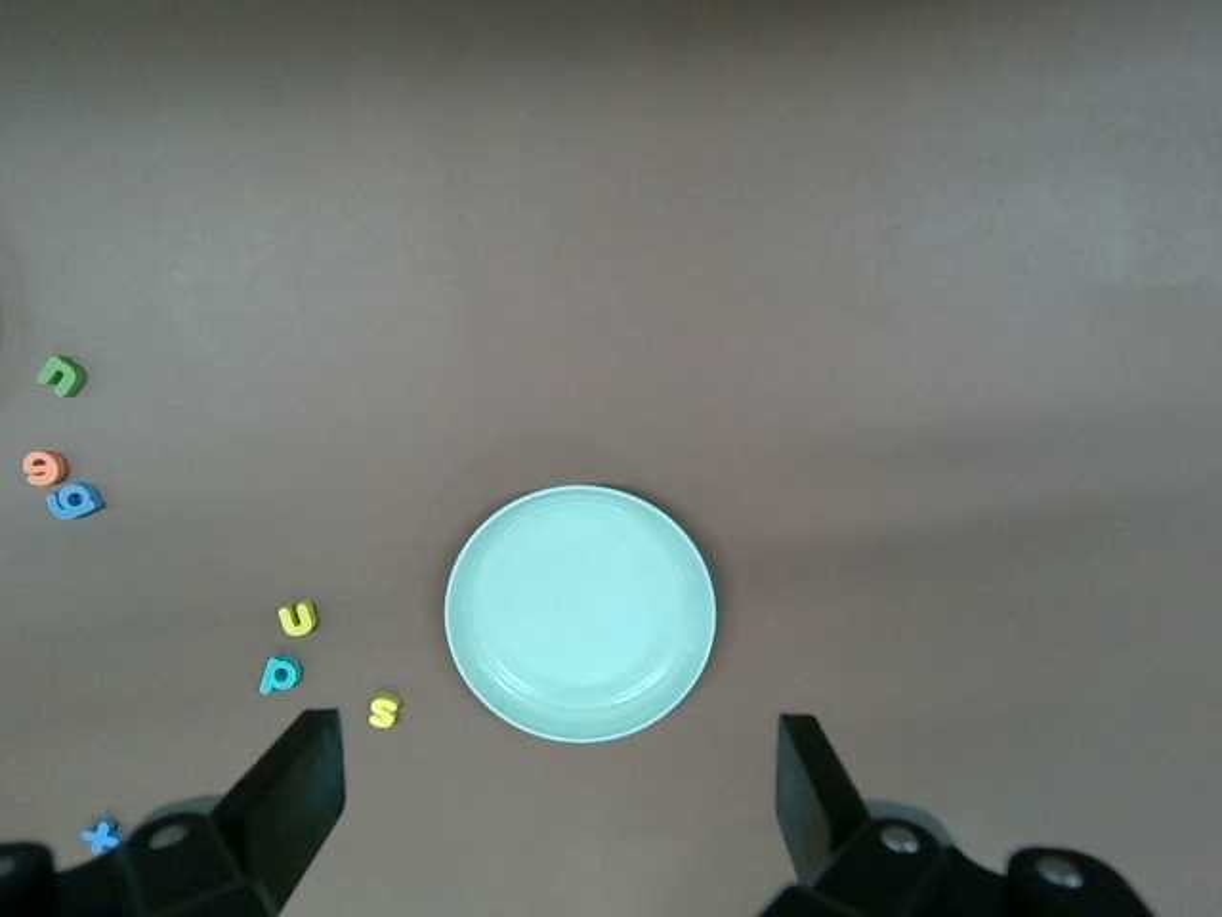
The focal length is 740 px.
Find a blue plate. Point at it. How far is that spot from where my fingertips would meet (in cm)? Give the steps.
Where the fingertips would meet: pixel (567, 730), depth ≈ 16.4 cm
Blue plate: pixel (579, 597), depth ≈ 55.8 cm
Ahead = object depth − fingertip depth = 55.8 − 16.4 = 39.4 cm
Right of the fingertips ≈ -1.7 cm
Down from the fingertips ≈ 4.2 cm
Straight-line distance = √(ahead² + right² + down²) = √(39.4² + (-1.7)² + 4.2²) = 39.7 cm
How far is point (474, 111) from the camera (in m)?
0.503
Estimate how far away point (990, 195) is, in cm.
50.9
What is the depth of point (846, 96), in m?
0.499
